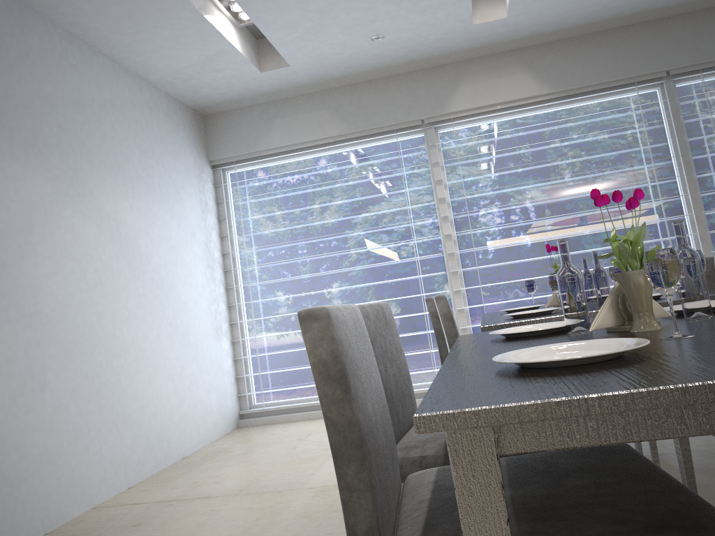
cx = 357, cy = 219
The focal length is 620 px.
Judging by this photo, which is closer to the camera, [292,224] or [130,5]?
[130,5]

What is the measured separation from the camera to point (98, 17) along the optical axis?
3.34m

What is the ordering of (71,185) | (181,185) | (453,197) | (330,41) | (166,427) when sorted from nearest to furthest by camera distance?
(71,185), (166,427), (330,41), (181,185), (453,197)

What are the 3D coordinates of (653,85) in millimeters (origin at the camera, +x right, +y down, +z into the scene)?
(2174, -983, 4527)

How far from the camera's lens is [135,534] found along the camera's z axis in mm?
2452

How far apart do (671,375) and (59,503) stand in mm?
2906

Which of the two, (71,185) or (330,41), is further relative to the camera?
(330,41)

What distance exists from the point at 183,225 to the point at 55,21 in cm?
160

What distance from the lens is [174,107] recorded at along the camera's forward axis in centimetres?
459

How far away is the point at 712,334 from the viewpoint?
934mm

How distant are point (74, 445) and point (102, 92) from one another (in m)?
1.98

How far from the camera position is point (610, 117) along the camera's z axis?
460 centimetres

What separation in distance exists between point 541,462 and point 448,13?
336cm

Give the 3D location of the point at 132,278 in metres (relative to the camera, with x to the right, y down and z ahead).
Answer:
(-1.33, 0.35, 3.64)

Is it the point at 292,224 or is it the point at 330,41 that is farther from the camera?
the point at 292,224

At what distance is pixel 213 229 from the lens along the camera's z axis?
16.0ft

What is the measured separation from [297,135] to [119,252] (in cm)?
183

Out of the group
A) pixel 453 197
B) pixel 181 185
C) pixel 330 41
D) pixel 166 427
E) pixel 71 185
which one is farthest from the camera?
pixel 453 197

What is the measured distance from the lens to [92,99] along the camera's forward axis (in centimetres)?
355

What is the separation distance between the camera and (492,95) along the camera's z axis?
462 centimetres

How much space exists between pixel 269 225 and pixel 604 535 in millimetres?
4450

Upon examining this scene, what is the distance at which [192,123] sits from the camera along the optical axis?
485 centimetres

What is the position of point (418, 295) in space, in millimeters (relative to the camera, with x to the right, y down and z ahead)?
(456, 569, 4611)
